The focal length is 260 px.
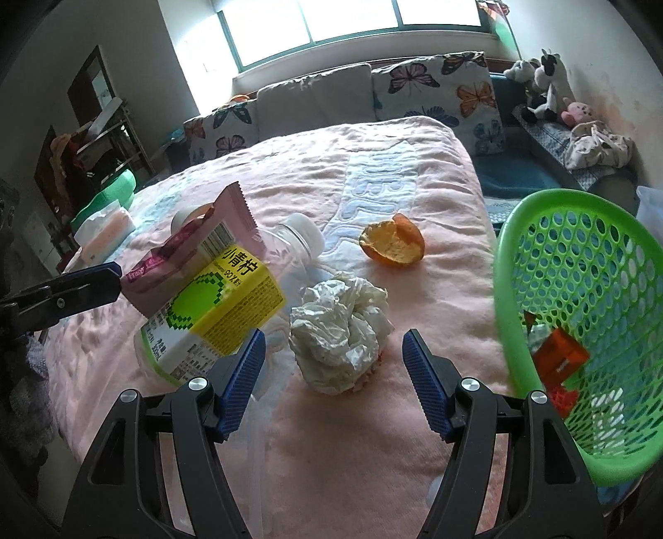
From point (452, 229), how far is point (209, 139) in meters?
1.38

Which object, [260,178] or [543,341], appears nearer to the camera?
[543,341]

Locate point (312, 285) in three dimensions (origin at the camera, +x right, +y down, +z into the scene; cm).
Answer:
(-1.6, 1.3, 19.3)

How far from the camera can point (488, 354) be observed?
11.6cm

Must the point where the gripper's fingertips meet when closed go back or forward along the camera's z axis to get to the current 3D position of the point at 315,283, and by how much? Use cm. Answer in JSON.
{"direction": "forward", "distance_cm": 6.4}

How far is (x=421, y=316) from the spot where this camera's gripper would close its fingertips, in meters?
0.06

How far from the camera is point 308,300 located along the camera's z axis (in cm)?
12.1

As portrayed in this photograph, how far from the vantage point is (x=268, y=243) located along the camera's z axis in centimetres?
18.1

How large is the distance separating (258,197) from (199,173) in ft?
1.16

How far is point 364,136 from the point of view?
0.40 metres

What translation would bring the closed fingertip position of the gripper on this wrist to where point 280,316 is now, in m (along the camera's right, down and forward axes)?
(-0.040, 0.000, 0.052)

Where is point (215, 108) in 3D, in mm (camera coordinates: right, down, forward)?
(-821, -1097, 1381)

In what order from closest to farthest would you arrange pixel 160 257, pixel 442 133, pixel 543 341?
pixel 160 257, pixel 543 341, pixel 442 133

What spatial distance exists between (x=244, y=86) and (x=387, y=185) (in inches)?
82.16

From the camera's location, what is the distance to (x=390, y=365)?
0.438 feet

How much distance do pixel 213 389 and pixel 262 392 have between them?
76 mm

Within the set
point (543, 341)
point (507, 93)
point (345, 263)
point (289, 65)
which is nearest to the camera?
point (345, 263)

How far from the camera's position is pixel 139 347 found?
12.9 cm

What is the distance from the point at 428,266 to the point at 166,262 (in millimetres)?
187

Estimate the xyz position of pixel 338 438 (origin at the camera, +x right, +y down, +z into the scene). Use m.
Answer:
(0.003, 0.089, 0.111)

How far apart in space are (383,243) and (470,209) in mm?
97

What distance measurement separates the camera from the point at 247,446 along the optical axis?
4.53 inches

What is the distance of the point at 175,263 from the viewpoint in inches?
6.18

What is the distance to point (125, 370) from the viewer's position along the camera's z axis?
171 mm

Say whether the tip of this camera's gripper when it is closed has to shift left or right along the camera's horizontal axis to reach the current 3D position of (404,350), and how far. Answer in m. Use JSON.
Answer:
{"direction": "right", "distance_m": 0.032}

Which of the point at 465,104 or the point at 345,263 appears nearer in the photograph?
the point at 345,263

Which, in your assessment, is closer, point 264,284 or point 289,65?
point 264,284
